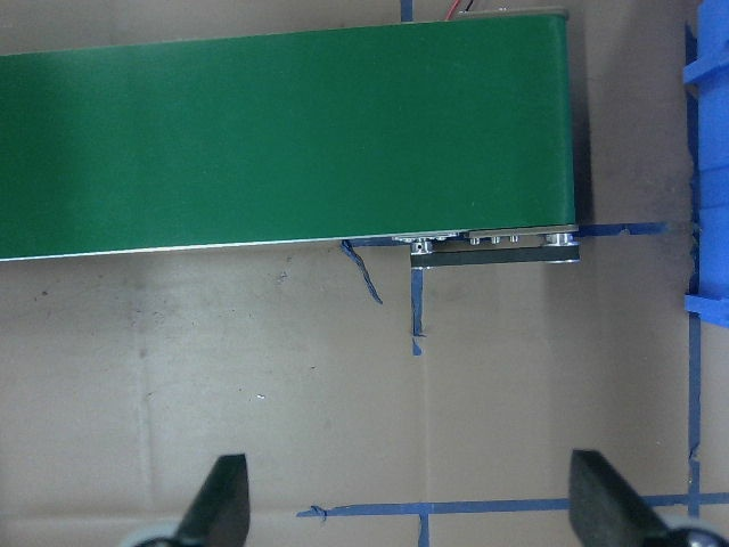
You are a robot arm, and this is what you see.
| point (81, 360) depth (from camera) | 0.47 meters. |
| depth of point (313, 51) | 0.38 meters. |
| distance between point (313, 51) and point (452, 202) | 0.15 meters. |
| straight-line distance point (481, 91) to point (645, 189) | 0.18 meters. |
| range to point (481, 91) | 0.38 meters. |
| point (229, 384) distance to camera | 0.47 meters. |
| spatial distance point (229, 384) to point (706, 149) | 0.45 meters. |
